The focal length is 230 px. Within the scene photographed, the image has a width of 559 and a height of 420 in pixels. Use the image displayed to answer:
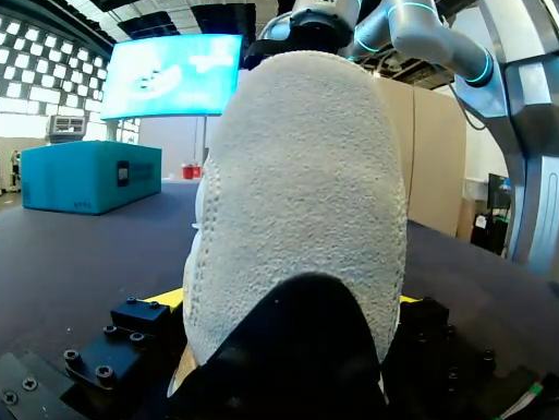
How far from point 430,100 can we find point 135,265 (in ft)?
9.51

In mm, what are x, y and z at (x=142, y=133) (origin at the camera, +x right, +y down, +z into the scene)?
(-1619, -879, 2258)

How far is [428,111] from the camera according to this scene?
2.03m

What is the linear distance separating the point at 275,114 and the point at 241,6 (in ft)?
16.88

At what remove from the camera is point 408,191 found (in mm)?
2235

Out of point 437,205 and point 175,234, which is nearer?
point 175,234

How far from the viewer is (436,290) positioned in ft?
0.54

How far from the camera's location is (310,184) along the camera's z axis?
5.6 cm

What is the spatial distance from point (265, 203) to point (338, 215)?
18 millimetres

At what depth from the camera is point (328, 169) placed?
0.06 metres

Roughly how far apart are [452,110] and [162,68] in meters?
2.99

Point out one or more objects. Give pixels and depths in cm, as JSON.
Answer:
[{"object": "shoe", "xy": [304, 184], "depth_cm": 5.6}]

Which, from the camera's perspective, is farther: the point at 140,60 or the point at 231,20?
the point at 231,20

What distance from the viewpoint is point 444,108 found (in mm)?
1991

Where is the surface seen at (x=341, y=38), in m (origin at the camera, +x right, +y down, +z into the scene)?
(0.083, -0.227, 0.237)

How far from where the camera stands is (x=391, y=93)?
203.8cm

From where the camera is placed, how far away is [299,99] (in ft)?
0.19

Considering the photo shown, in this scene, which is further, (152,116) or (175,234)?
(152,116)
